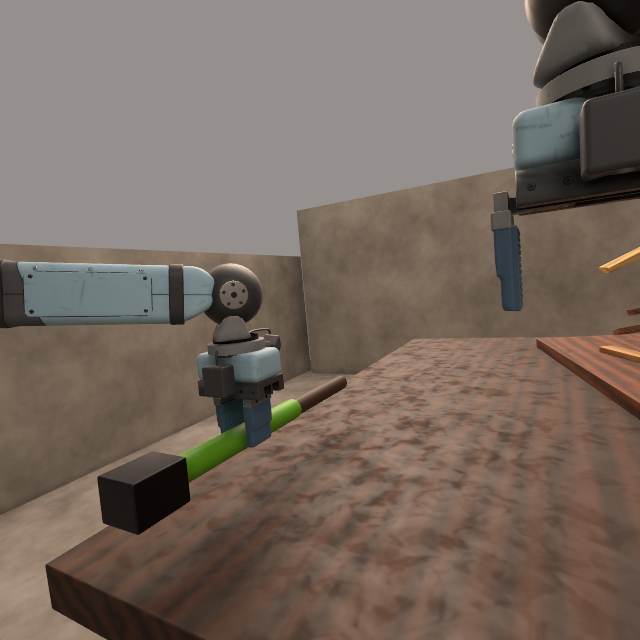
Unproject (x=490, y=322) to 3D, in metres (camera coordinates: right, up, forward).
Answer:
(1.259, -0.018, 2.913)

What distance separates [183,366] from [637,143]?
251.4 centimetres

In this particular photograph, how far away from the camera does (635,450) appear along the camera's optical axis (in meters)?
0.54

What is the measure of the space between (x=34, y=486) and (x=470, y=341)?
1.93m

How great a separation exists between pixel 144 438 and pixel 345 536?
2.10 meters

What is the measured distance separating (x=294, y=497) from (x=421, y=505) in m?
0.15

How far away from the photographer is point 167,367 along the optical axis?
2.35 m

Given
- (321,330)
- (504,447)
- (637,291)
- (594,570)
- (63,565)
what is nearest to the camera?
(594,570)

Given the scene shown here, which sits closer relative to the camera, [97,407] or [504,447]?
[504,447]

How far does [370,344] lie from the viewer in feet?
11.10

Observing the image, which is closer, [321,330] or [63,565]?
[63,565]

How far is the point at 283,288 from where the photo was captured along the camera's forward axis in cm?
347.7

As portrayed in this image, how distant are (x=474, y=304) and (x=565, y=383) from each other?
86.37 inches

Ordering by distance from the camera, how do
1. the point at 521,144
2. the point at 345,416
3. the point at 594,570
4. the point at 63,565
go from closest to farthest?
the point at 521,144
the point at 594,570
the point at 63,565
the point at 345,416

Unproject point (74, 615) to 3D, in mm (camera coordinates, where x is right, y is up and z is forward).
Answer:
(-242, -292, 389)

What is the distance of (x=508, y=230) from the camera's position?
0.24m

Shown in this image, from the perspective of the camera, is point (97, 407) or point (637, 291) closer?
point (97, 407)

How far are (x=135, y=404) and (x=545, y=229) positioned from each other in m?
2.81

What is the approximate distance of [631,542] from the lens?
363 millimetres

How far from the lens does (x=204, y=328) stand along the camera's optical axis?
8.624ft

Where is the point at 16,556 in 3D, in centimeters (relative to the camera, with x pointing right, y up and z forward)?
(-101.7, -79.2, 132.1)

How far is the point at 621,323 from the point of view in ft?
8.35

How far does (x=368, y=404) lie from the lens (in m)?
0.84
